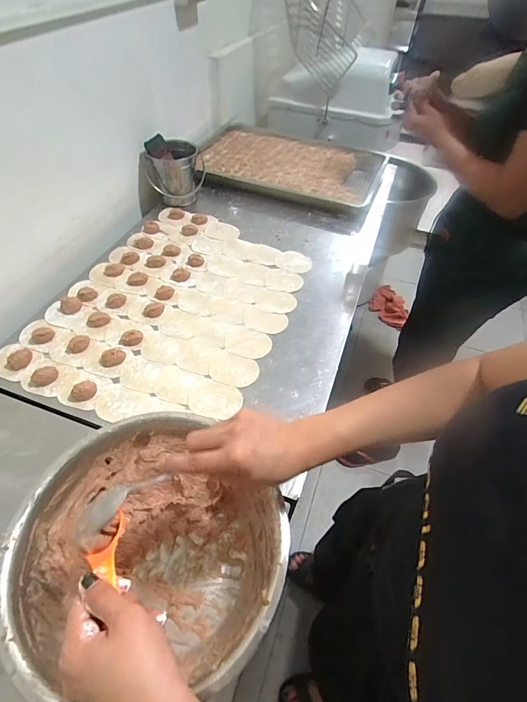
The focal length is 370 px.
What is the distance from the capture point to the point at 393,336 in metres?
1.86

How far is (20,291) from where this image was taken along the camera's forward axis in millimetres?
738

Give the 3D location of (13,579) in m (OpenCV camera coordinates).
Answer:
(-0.249, 0.228, 0.369)

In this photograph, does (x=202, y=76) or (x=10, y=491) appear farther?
(x=202, y=76)

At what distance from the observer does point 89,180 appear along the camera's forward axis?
2.919ft

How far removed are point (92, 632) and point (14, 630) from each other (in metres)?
0.15

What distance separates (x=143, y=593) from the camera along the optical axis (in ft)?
1.50

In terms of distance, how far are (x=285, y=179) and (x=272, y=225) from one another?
0.20 meters

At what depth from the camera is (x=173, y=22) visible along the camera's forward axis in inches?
39.54

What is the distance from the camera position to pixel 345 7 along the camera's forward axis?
1794 mm

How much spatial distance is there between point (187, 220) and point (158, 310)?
36.3 cm

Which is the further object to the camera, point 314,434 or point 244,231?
point 244,231

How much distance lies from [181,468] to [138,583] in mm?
234

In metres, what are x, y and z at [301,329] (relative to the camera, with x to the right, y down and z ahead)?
(0.077, -0.043, 0.757)

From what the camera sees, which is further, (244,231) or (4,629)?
(244,231)

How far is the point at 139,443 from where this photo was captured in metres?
0.50

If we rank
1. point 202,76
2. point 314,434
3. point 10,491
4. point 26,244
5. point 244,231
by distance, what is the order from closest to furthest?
point 314,434 < point 10,491 < point 26,244 < point 244,231 < point 202,76

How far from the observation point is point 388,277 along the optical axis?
2035 millimetres

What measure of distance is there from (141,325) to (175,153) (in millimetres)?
561

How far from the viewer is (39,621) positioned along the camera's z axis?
0.38 m

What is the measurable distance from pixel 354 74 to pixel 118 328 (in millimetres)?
1188

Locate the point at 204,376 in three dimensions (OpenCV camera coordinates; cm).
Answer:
(-10.7, 4.5, 67.1)

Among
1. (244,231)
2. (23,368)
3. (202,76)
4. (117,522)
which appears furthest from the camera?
(202,76)
